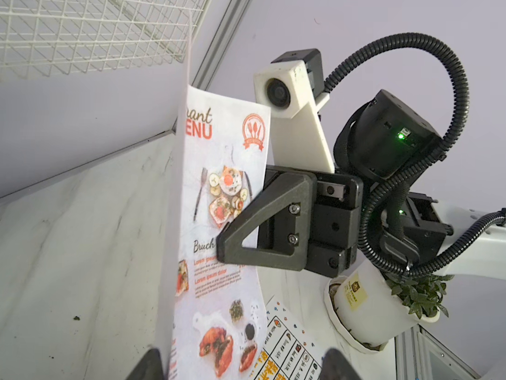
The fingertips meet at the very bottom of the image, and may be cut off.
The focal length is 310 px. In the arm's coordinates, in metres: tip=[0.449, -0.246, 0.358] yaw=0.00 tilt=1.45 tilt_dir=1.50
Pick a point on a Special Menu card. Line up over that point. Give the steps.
Special Menu card: at (220, 282)
Going straight down, the gripper lands: below the picture
Offset right in the picture: about 0.011 m
Offset up in the picture: about 0.076 m
Picture right, in the arm's axes = (cos(yaw), sin(yaw)) = (cos(0.00), sin(0.00)) = (1.000, 0.000)
Picture up, in the arm's axes = (-sin(yaw), cos(yaw)) = (0.000, 1.000)
Move = offset right * picture right + offset up * picture up = 0.011 * (1.000, 0.000) + 0.076 * (0.000, 1.000) = (0.011, 0.076) m
Goal = tip + move = (0.449, -0.246) + (0.011, 0.076) = (0.460, -0.170) m
Length of the move = sqrt(0.011^2 + 0.076^2) = 0.077 m
Already lined up (within 0.02 m)? 0.077 >= 0.02, so no
